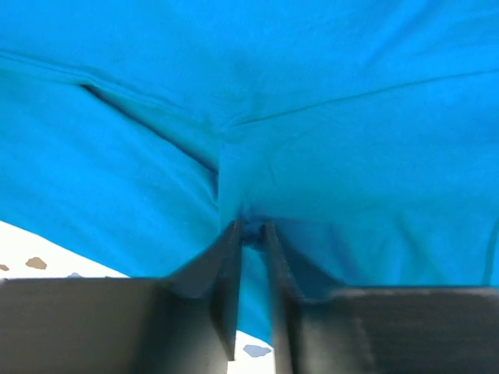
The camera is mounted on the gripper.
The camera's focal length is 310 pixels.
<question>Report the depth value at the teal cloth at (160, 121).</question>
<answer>16.5 cm</answer>
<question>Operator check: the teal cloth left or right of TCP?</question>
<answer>left</answer>
